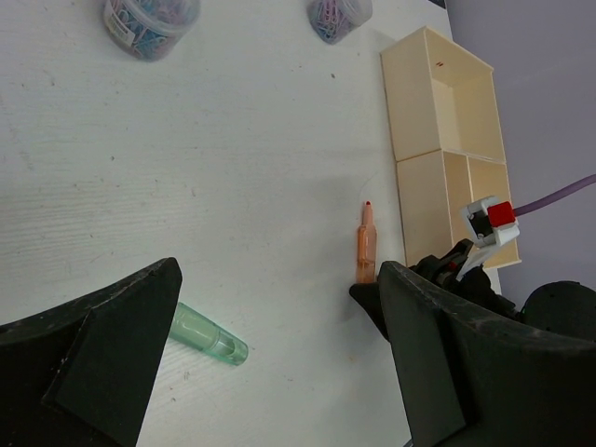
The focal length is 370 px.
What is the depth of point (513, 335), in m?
0.07
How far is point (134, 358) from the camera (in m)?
0.11
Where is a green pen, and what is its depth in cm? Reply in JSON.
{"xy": [193, 330], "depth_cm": 28.9}
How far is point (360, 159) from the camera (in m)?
0.47
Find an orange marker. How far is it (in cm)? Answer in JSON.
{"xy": [367, 230], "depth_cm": 44.8}
